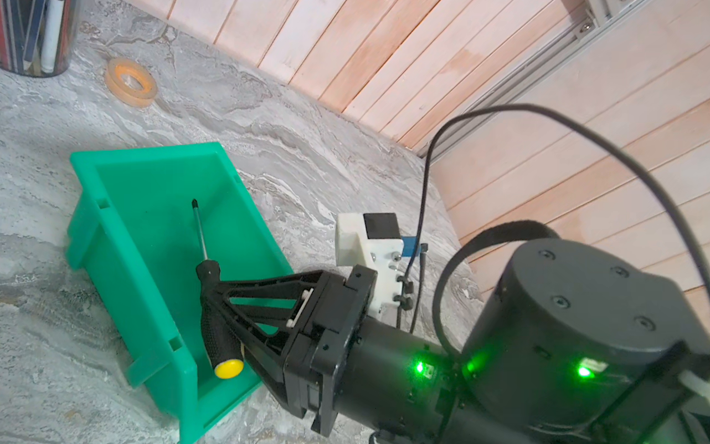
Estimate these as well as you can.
Distance, the point at <613, 414> to the green bin located at <122, 250>?
Answer:
Approx. 0.248 metres
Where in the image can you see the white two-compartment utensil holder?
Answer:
I don't see any white two-compartment utensil holder in this image.
Let me know the depth of the point at <216, 1>.
Answer:
Approx. 0.505 metres
How far is the point at <451, 222> from me, looking through this camera?
Answer:
Approx. 0.843 metres
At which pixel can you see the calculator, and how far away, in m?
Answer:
I can't spot any calculator.
Can you measure the point at <314, 150> to the screwdriver located at <215, 335>?
Answer:
Approx. 0.393 metres
At which pixel can you see the pencil cup, and how far away, in m?
Answer:
<17, 3>, 0.251 metres
Find the tape roll. Give the pixel, then the depth in m.
Answer:
<130, 82>, 0.362 metres
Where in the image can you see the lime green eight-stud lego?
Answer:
I don't see a lime green eight-stud lego.
